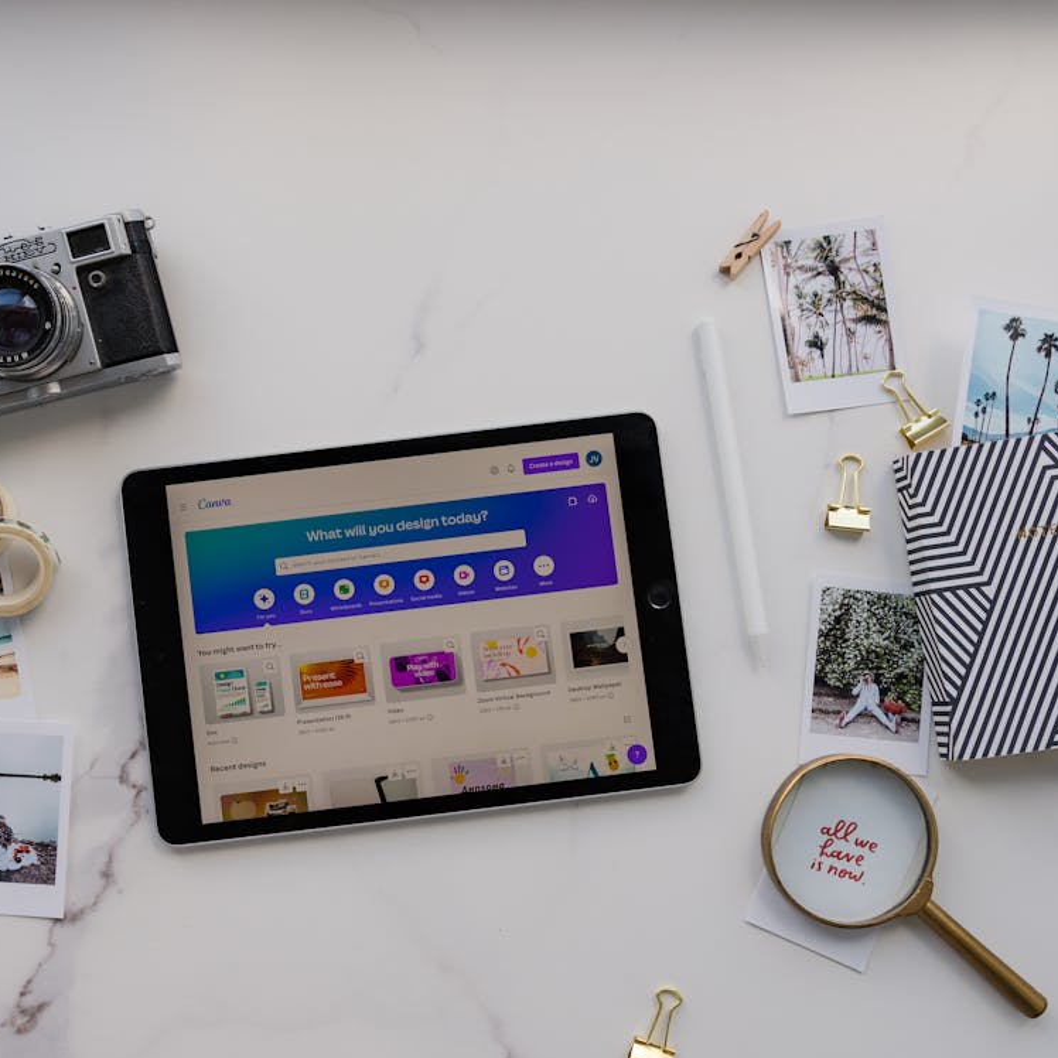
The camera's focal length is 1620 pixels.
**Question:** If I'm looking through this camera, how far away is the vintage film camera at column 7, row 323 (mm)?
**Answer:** 727

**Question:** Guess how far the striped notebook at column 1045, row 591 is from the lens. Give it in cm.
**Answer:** 73.8

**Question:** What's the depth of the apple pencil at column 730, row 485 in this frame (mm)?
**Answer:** 754

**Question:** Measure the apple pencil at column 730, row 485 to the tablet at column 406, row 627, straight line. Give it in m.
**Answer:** 0.164

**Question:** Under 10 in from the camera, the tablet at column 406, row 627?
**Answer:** no

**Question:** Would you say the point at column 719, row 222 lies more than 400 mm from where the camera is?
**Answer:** yes

